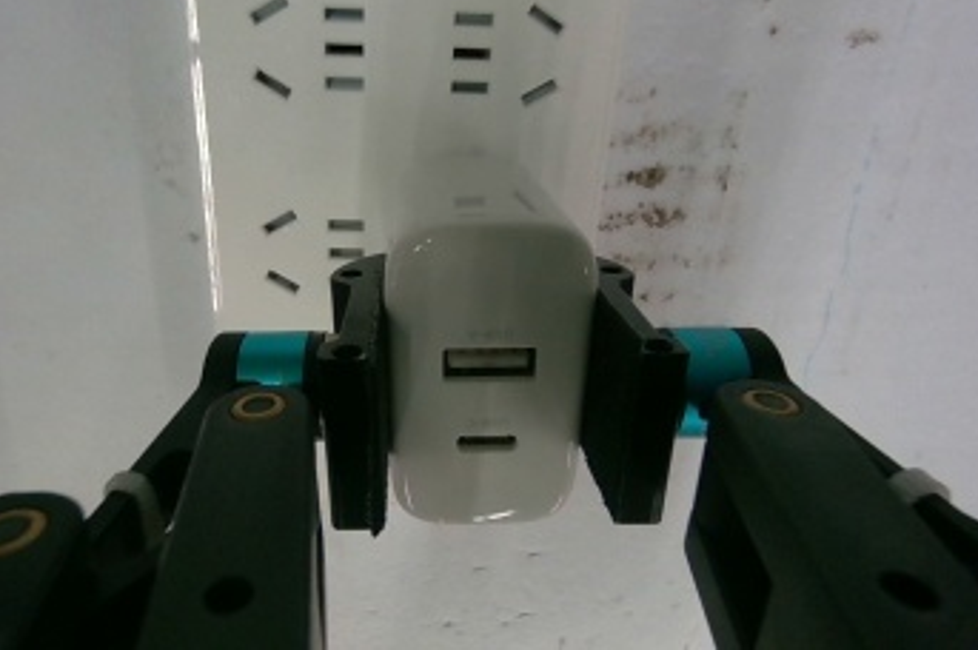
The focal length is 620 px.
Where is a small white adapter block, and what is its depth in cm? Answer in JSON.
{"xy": [489, 292], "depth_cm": 9.4}
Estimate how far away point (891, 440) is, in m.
0.198
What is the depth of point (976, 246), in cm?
17.4
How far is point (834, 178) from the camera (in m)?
0.165
